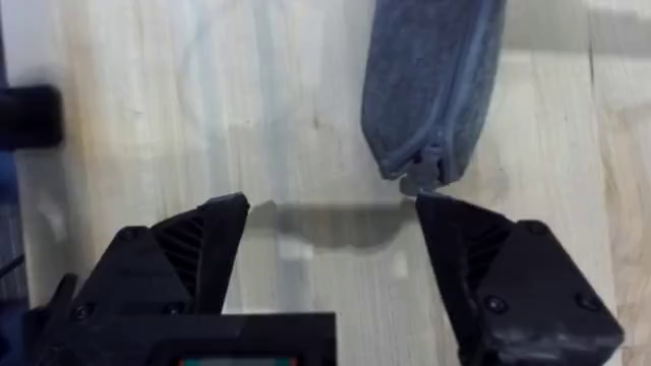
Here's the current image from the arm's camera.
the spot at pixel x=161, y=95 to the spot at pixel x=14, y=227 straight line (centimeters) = 15.7
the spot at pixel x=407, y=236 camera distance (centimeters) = 28.4
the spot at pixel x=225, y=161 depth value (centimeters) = 28.9
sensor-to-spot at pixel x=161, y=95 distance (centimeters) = 29.0
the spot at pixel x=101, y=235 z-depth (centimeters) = 29.2
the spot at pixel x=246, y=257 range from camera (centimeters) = 28.8
